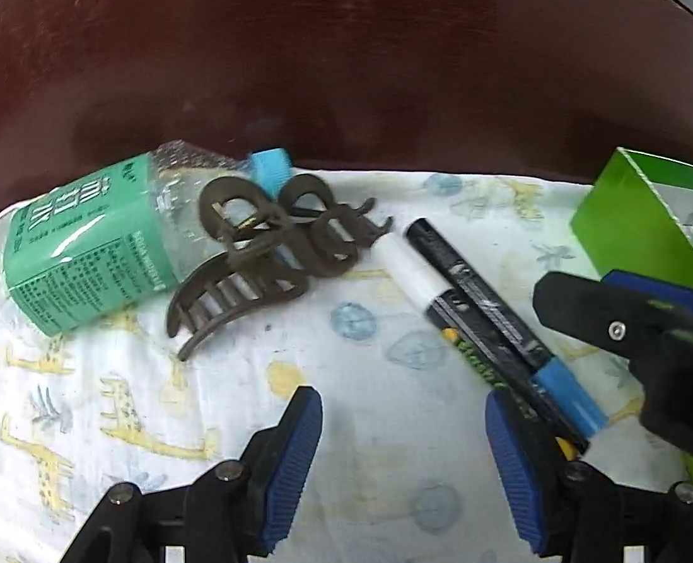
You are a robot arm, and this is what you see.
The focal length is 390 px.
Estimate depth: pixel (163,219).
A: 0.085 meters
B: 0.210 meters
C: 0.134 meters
C
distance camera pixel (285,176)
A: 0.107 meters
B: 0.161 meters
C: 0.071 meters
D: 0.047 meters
B
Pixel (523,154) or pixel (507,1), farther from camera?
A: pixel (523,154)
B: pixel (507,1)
A
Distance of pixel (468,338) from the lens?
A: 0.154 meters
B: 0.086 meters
A
